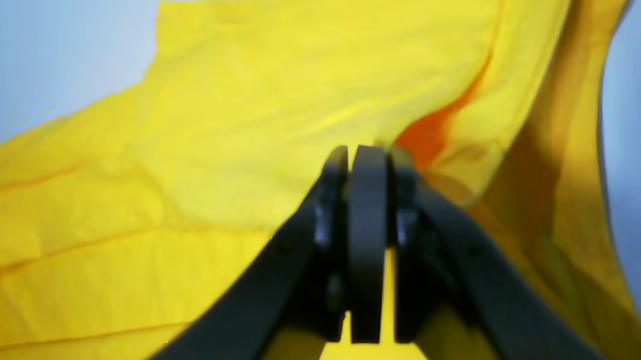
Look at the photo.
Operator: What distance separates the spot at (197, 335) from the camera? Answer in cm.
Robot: Around 6.6 cm
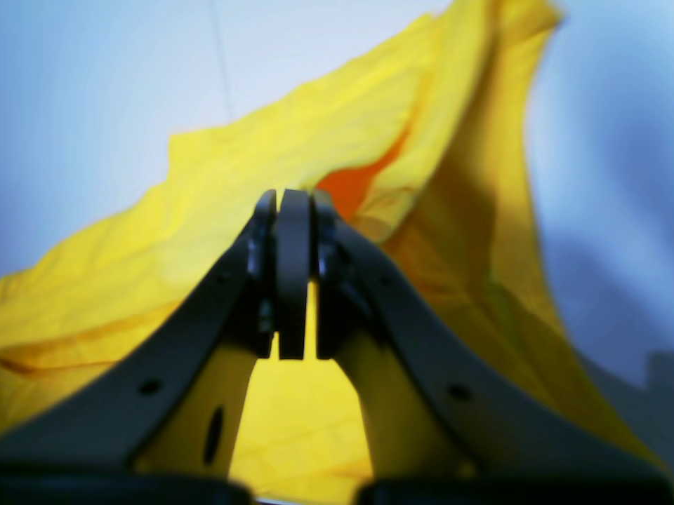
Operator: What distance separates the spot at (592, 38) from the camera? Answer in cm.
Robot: Around 17.8 cm
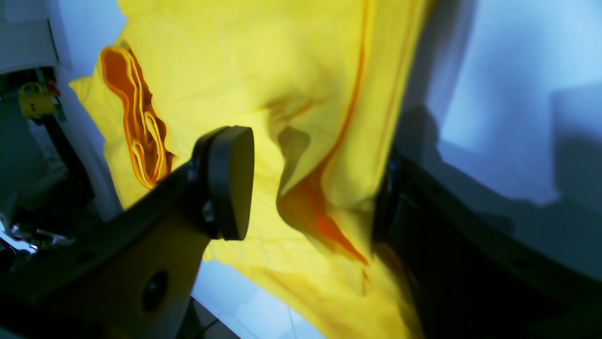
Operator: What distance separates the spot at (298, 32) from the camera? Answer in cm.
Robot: Around 10.6 cm
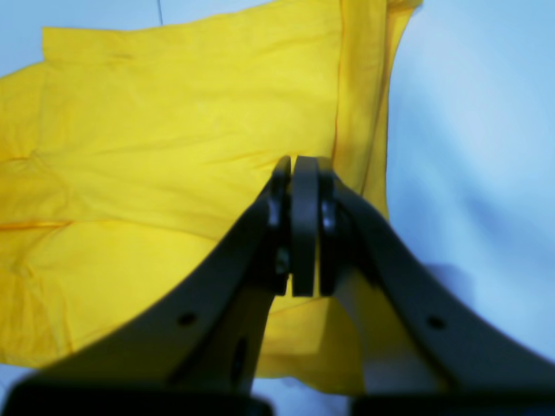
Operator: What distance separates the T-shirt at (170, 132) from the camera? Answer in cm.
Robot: Around 22.4 cm
